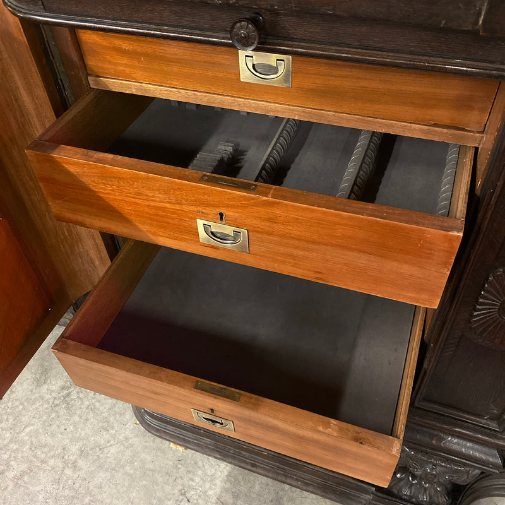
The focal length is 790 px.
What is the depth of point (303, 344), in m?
1.264
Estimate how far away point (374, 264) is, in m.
1.000
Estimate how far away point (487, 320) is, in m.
1.083
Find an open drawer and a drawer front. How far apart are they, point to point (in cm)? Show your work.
Open drawer: at (257, 209), depth ≈ 100.3 cm
Drawer front: at (258, 211), depth ≈ 100.4 cm
Offset in the image plane ≈ 0.2 cm
Depth offset = 100.4 − 100.3 = 0.1 cm
Straight-line distance = √(offset in the image plane² + depth offset²) = √(0.2² + 0.1²) = 0.2 cm
